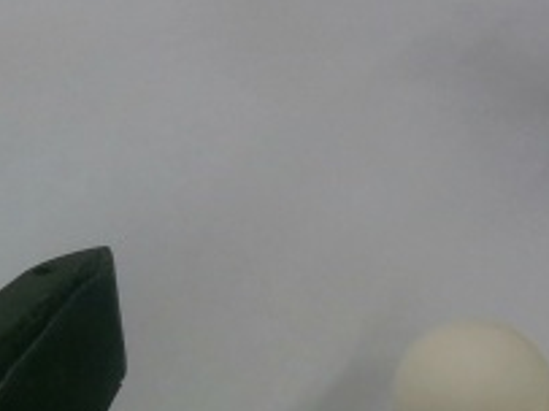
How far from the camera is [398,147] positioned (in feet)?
0.809

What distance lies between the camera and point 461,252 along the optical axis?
0.664 ft

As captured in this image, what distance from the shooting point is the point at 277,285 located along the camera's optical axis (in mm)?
187

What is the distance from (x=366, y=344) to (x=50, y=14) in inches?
9.44

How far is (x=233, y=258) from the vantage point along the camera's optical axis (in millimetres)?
195

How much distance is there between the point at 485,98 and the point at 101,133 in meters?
0.178

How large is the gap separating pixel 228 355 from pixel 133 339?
0.027 m

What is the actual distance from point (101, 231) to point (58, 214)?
1.7 cm

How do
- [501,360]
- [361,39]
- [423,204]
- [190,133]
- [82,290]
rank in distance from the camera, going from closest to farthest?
[82,290]
[501,360]
[423,204]
[190,133]
[361,39]

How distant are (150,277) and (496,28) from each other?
0.867ft

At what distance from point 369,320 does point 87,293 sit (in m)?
0.119

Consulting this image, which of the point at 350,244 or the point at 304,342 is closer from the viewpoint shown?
the point at 304,342

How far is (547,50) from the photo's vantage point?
0.327 metres

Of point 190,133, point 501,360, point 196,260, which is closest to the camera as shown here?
point 501,360

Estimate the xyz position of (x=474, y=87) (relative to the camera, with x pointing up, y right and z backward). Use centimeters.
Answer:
(5.9, 10.1, -28.9)

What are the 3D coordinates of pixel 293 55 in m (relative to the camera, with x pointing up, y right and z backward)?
(0.075, 0.010, -0.299)

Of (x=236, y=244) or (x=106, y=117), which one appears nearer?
(x=236, y=244)

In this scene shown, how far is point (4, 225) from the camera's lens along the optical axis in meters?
0.199

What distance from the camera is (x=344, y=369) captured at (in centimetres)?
16.5

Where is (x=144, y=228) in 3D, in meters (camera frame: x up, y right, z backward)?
(-0.008, -0.043, -0.202)

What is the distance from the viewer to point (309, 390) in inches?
6.27

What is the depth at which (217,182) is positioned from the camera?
0.729ft

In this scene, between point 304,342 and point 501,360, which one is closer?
point 501,360
